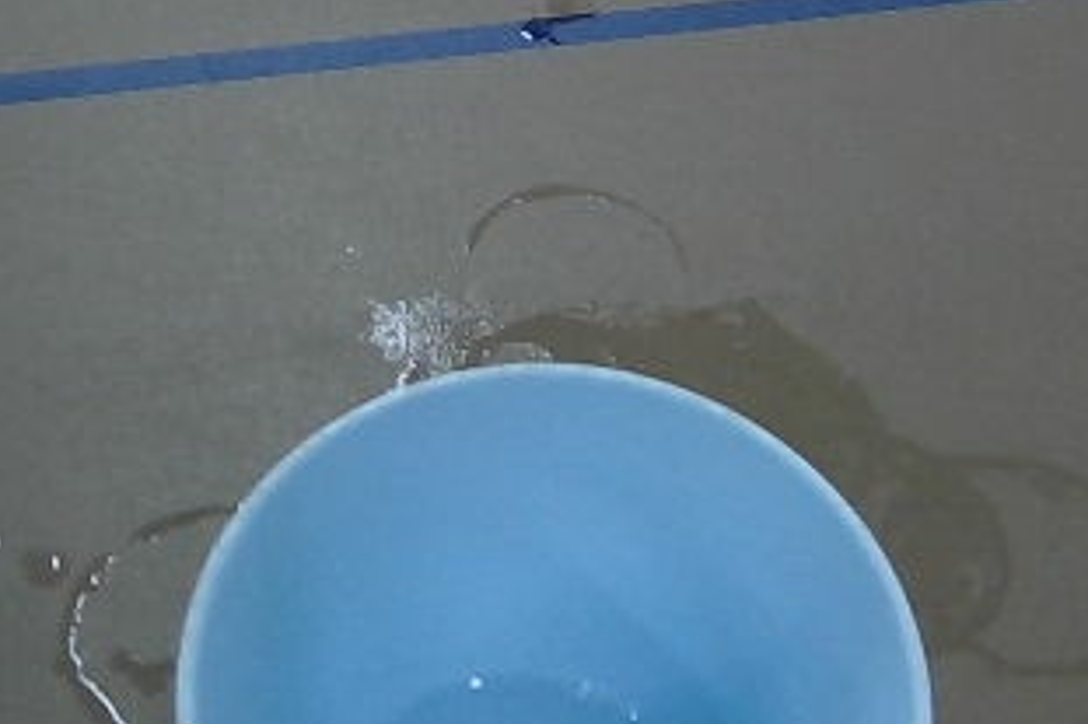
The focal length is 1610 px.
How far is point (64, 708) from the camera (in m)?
0.247
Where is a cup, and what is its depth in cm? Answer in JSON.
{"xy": [554, 683], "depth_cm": 22.4}
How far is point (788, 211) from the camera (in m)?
0.334
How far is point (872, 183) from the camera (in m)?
0.342
